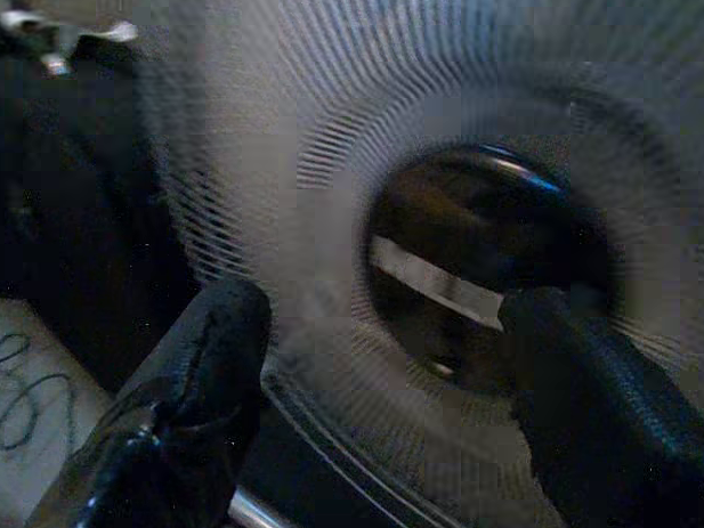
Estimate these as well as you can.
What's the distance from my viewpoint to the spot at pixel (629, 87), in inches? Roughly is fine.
5in

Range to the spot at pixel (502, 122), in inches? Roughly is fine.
6in

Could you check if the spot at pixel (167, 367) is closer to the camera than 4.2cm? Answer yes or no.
no

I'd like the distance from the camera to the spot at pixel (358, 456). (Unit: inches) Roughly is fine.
11in

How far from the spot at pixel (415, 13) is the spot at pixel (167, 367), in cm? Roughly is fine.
15cm

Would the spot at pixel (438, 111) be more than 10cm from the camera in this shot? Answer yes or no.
yes

